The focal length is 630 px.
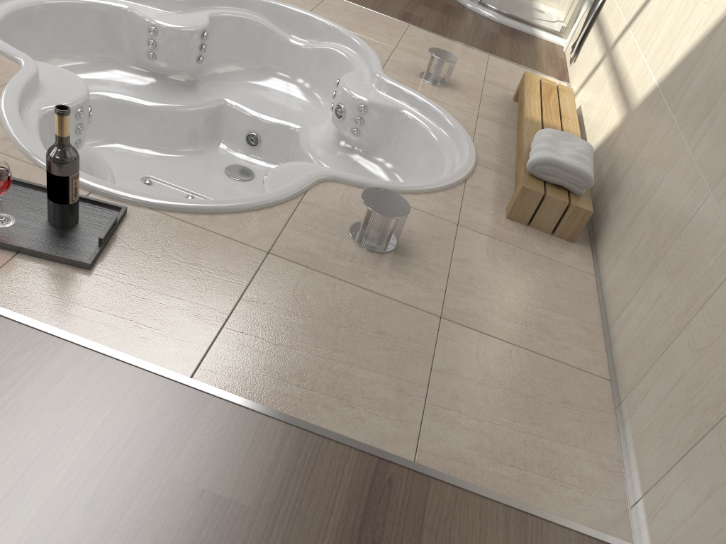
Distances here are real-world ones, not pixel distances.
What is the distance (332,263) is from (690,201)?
97cm

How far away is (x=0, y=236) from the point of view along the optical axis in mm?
1456

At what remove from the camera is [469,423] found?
144cm

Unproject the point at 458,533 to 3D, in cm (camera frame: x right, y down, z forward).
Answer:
(18, 51, 121)

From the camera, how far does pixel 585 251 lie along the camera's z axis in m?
2.21

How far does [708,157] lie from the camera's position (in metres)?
1.66

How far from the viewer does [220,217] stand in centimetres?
176

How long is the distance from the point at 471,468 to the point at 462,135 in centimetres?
164

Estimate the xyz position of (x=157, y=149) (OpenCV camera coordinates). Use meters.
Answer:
(-1.00, -0.60, 3.06)

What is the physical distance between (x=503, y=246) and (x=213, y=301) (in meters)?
1.01

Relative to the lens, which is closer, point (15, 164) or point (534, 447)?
point (534, 447)

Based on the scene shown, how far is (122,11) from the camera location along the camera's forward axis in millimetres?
2851

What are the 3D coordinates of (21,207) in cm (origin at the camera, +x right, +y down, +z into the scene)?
(-84, -16, 155)

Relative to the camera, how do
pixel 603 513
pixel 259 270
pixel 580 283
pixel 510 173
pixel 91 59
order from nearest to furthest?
1. pixel 603 513
2. pixel 259 270
3. pixel 580 283
4. pixel 510 173
5. pixel 91 59

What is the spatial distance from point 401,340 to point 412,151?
1479 mm

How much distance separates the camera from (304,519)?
1147 millimetres

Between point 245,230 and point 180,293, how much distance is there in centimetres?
32

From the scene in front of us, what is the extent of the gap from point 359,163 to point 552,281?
1.31 metres

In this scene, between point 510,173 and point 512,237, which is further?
point 510,173

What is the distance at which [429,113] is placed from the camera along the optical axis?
9.22 ft

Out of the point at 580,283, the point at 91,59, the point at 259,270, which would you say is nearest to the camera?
the point at 259,270

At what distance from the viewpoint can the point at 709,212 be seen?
1553mm

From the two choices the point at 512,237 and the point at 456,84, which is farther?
the point at 456,84
